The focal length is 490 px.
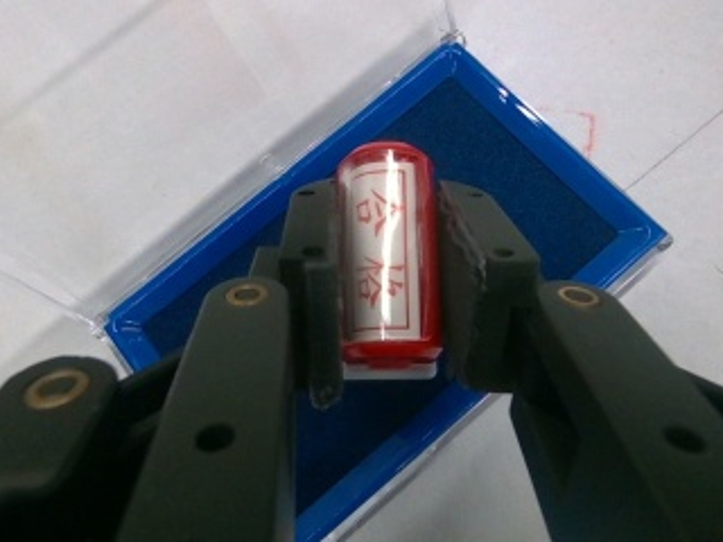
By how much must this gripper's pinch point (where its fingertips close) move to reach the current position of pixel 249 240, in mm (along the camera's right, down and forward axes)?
(-35, -4, 33)

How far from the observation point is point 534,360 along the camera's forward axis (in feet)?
0.260

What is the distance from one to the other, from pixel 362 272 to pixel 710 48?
0.143 meters

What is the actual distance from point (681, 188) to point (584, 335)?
105 mm

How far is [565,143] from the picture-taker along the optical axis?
13.5 cm

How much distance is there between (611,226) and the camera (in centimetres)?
13.1

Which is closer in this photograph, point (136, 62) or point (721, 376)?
point (721, 376)

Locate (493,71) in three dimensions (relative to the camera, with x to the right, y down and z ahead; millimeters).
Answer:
(43, -66, 162)

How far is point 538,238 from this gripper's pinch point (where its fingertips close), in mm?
51

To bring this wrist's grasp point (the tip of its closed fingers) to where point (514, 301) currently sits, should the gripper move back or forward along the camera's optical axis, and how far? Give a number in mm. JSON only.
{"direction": "back", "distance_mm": 25}

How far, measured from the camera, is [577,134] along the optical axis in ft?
0.505

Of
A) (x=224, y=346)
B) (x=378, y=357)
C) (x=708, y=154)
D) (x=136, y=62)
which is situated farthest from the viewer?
(x=136, y=62)

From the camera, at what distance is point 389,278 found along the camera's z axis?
3.93 inches

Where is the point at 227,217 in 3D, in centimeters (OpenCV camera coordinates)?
(-3.8, -1.5, 13.8)

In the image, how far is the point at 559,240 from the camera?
0.132 metres

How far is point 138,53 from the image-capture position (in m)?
0.176

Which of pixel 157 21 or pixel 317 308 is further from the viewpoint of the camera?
pixel 157 21

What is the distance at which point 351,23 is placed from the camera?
0.561 feet

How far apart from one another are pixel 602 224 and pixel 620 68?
0.062 m

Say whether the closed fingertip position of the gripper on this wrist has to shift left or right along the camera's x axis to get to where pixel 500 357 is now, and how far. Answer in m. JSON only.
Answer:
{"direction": "right", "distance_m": 0.022}

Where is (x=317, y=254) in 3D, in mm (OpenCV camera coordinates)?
(-8, -3, 86)

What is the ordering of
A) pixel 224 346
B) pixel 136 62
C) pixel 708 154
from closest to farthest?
pixel 224 346, pixel 708 154, pixel 136 62

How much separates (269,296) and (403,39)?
0.125 m

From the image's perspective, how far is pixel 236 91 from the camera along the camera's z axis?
0.553 ft

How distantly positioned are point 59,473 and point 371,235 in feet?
0.224

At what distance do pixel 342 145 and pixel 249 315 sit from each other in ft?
0.264
